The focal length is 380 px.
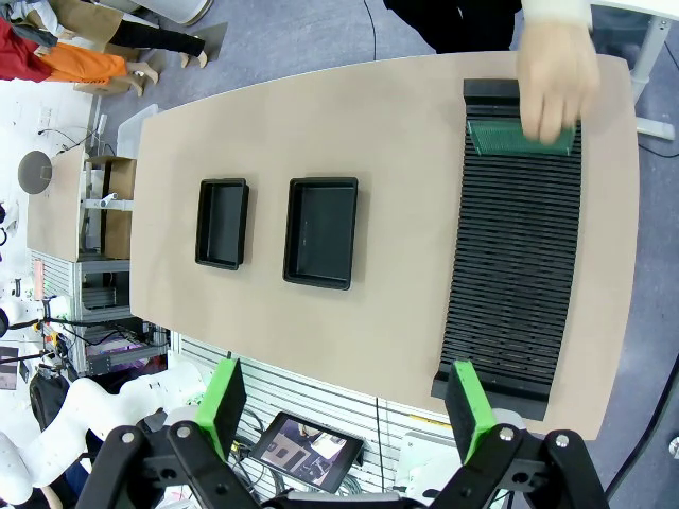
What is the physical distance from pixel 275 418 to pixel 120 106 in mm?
3027

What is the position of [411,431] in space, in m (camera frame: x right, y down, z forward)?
(0.155, 0.354, 0.752)

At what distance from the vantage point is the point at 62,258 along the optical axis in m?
1.666

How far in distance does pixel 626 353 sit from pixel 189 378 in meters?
1.506

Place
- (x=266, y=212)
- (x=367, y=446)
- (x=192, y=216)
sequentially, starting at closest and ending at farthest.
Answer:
(x=266, y=212) < (x=367, y=446) < (x=192, y=216)

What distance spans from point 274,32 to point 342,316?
5.978 feet

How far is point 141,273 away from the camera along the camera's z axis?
99.5 cm

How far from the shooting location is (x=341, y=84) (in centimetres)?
65.4

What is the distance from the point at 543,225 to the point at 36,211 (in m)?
2.756

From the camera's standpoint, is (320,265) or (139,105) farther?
(139,105)

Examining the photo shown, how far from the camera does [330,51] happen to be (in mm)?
1640

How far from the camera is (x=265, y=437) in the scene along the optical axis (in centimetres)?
86.2

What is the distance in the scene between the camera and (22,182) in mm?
1538

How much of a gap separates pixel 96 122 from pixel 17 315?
2.340 meters

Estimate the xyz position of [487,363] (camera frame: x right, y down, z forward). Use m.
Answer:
(0.220, 0.145, 0.522)

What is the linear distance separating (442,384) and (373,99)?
48.6 cm

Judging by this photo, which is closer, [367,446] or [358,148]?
[358,148]

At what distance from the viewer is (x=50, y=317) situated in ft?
5.057

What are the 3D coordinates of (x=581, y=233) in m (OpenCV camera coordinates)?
(0.346, -0.045, 0.464)

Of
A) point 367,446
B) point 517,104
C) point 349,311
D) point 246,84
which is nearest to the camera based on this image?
point 517,104

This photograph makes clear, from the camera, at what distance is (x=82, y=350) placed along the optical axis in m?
1.685

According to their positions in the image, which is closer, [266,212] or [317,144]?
[317,144]

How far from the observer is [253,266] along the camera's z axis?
30.38 inches
